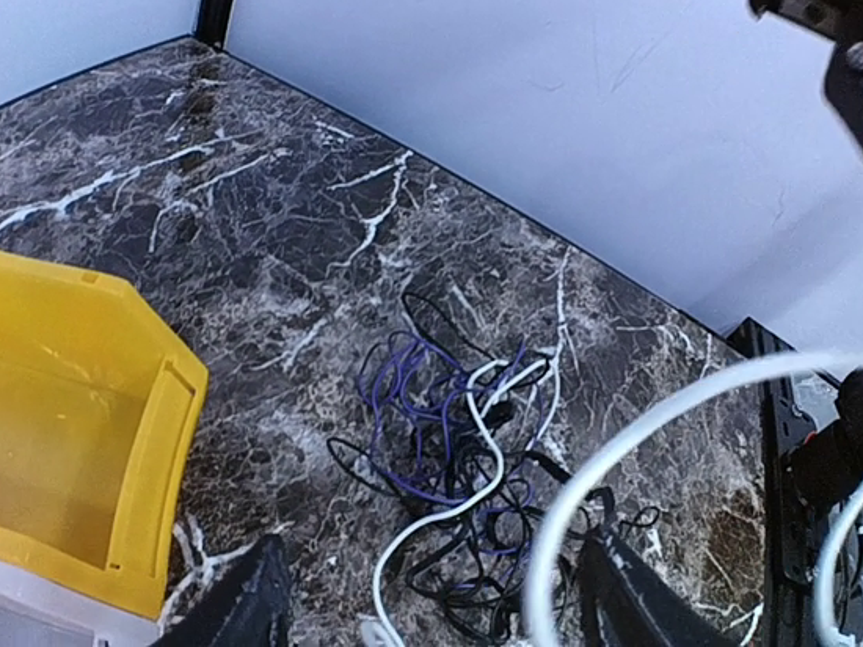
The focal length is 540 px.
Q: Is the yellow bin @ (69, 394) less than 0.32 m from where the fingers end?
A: Yes
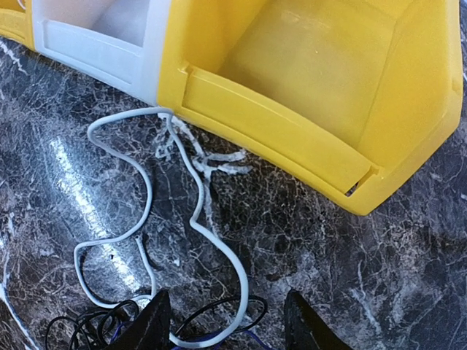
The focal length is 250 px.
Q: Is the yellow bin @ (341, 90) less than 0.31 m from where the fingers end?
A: Yes
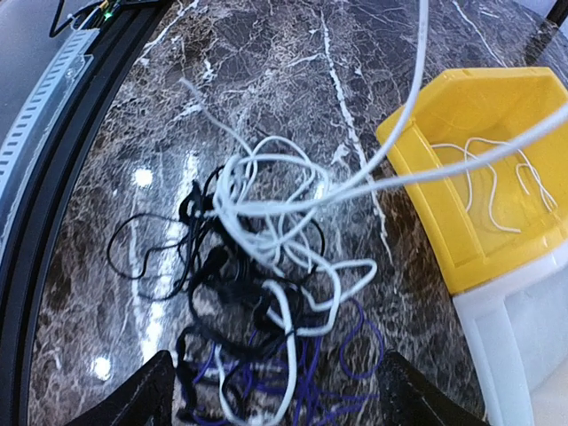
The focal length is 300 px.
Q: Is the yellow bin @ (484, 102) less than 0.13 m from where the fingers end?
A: No
